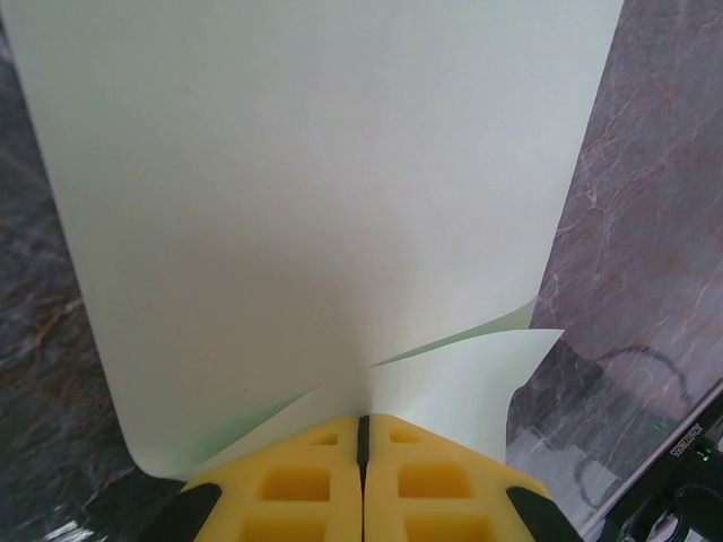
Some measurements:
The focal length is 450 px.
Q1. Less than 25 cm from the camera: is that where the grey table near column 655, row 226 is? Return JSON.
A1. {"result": true}

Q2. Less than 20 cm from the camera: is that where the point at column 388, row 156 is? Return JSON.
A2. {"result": true}

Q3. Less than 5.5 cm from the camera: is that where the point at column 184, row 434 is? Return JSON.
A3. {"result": false}

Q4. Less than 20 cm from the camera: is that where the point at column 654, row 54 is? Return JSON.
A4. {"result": true}

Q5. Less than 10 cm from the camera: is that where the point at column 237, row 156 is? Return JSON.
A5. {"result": true}

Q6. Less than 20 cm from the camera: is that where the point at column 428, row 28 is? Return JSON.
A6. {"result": true}

